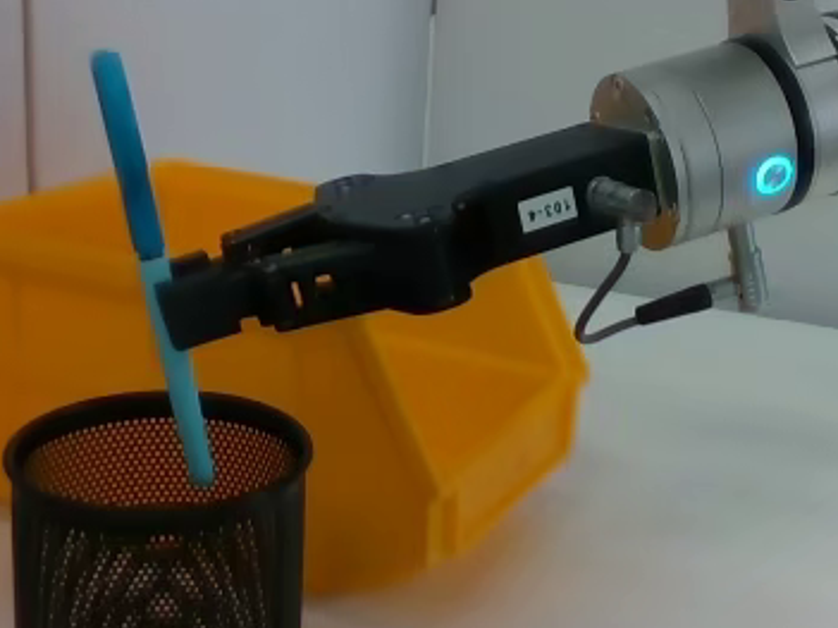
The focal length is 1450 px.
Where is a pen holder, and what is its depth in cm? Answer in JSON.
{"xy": [153, 581], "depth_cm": 38.3}
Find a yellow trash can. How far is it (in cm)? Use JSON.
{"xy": [440, 414], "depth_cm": 63.1}
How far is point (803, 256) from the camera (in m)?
0.919
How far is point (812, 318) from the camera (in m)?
0.927
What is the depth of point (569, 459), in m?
0.678
